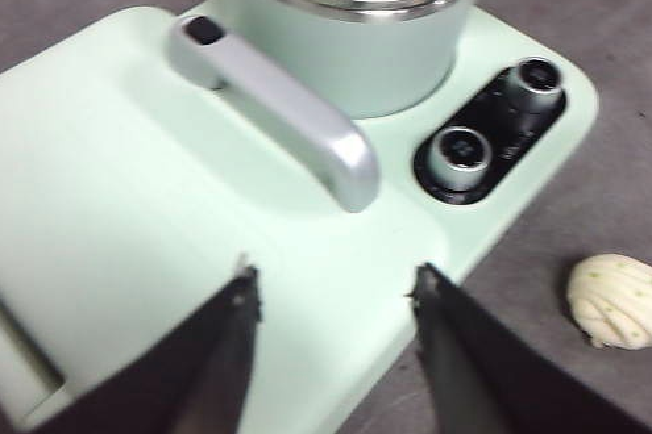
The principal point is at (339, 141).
> Could you estimate the x, y, z coordinates of the silver handle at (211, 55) relative to the camera? I'd like them in metres, and the axes are x right, y down, z forward.
(-0.064, -0.043, 0.299)
> Position of the smooth cream-white bun w.r.t. the fingertips, camera axes x right, y down, z forward, in metres.
(0.156, 0.060, 0.212)
